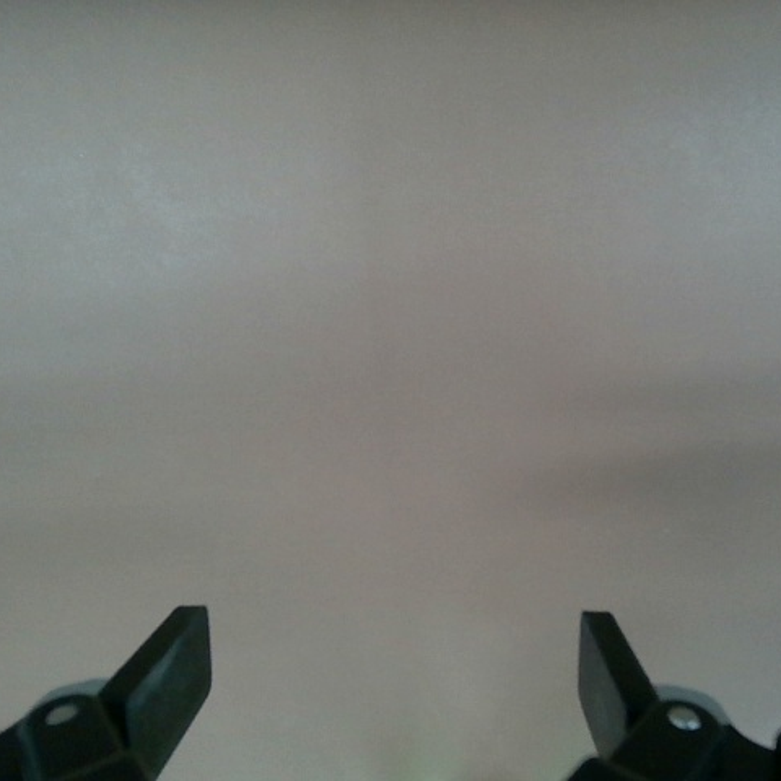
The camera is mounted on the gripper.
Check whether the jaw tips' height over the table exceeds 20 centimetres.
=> Yes
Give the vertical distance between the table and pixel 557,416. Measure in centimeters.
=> 0.0 centimetres
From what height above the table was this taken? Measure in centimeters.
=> 57.7 centimetres
